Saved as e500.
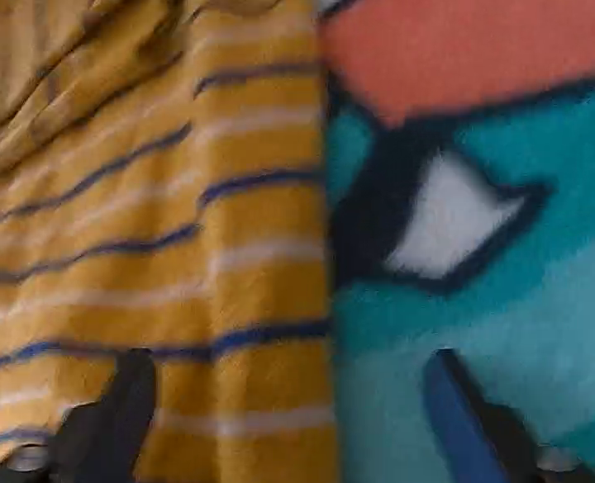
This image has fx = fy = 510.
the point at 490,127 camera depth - 0.135m
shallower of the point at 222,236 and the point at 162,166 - the point at 222,236
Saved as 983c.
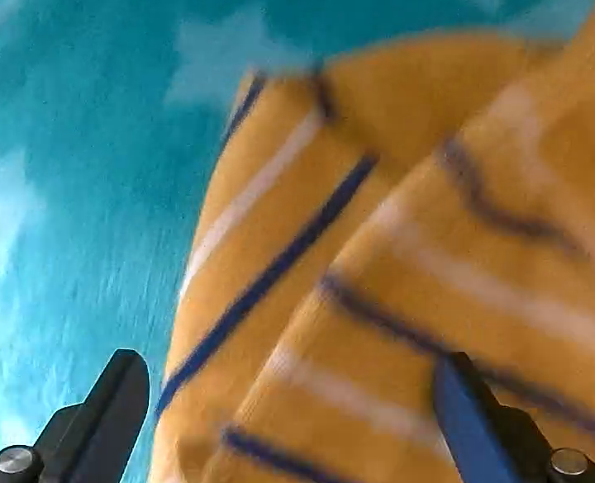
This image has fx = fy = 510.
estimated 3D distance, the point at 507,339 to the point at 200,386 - 0.083m
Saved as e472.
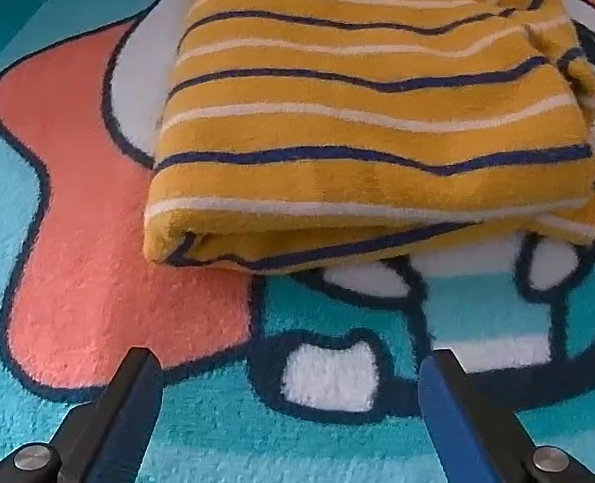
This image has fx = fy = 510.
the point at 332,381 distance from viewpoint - 0.202m
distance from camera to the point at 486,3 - 0.235m
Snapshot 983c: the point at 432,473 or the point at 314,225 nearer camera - the point at 432,473
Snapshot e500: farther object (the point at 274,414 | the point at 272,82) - the point at 272,82
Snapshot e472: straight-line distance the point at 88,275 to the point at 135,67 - 0.148m
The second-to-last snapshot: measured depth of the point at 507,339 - 0.130m
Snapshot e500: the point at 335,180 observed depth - 0.154m
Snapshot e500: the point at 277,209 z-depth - 0.141m
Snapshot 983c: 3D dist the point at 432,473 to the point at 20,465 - 0.096m
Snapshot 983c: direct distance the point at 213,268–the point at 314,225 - 0.030m
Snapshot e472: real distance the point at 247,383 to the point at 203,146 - 0.099m
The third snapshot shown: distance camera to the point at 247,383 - 0.205m
